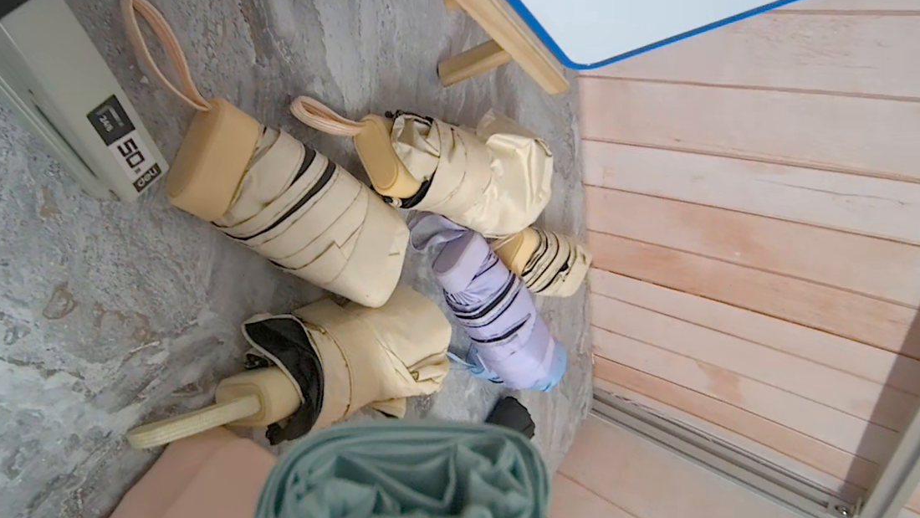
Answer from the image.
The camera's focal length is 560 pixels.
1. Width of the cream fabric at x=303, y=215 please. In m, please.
0.061m.
